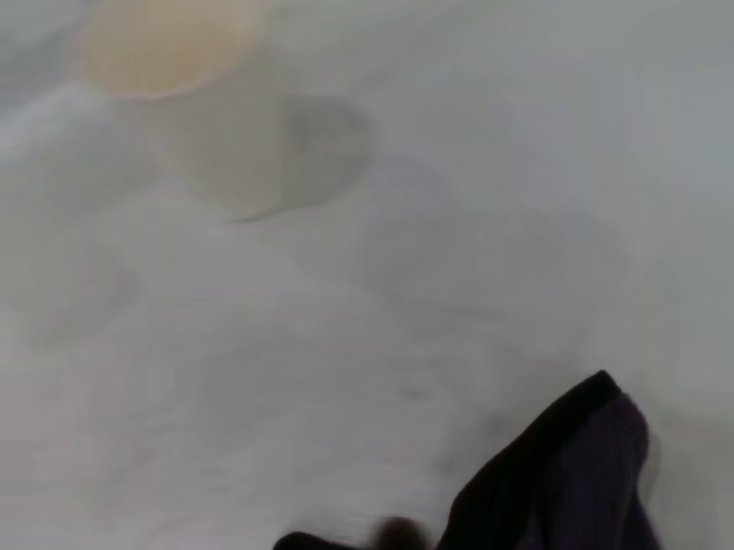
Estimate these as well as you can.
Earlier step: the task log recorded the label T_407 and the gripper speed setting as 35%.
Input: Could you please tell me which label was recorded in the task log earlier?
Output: T_407
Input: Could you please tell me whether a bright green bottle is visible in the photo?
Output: No, there isn't one.
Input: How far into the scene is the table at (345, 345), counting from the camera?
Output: The distance from the camera to the table at (345, 345) is 27.3 cm.
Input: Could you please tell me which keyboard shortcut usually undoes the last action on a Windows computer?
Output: Ctrl+Z
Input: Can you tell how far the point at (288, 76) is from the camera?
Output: The z-distance from the camera to the point at (288, 76) is 35.9 cm.
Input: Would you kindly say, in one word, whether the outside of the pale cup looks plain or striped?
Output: Plain
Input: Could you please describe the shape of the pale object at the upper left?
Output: It is cup-shaped, with a rounded rim and sides that narrow towards the base.
